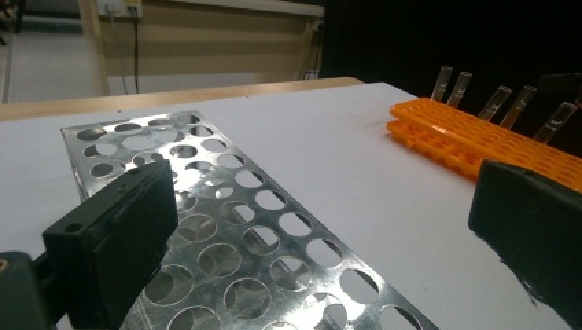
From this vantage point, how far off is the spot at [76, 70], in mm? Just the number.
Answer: 2223
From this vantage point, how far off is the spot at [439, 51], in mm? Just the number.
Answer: 1177
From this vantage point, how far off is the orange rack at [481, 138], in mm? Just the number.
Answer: 405
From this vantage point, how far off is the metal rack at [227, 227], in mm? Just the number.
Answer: 157
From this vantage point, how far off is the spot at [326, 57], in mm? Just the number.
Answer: 1567
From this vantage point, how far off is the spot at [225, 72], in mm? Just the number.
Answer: 1716
